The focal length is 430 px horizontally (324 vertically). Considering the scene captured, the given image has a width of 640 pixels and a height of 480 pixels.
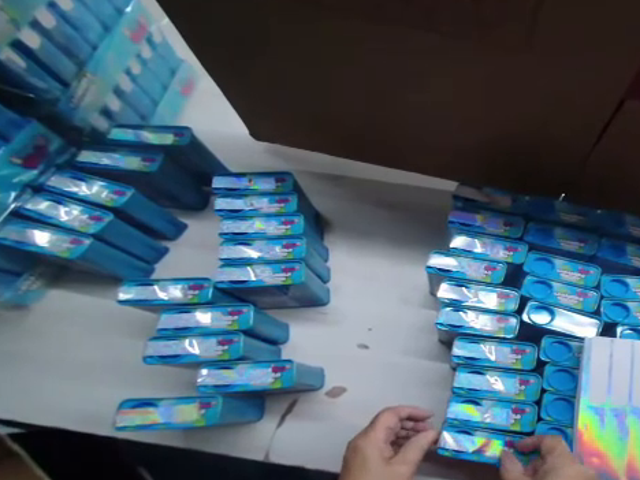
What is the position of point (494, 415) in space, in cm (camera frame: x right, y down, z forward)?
(14.4, 20.5, 32.9)

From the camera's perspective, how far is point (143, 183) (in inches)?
23.81

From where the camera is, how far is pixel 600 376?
11.97 inches

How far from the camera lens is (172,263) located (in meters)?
0.609

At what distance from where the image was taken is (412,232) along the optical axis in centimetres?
57.5

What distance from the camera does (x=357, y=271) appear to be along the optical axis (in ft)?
1.826

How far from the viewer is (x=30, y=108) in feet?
1.835

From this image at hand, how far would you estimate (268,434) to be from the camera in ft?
1.538

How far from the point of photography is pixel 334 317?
529 millimetres

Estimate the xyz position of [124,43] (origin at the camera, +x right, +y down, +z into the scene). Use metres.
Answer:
(-0.183, -0.271, 0.636)

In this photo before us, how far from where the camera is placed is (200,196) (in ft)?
2.075

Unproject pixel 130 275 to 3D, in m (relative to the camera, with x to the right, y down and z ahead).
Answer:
(-0.191, 0.061, 0.588)
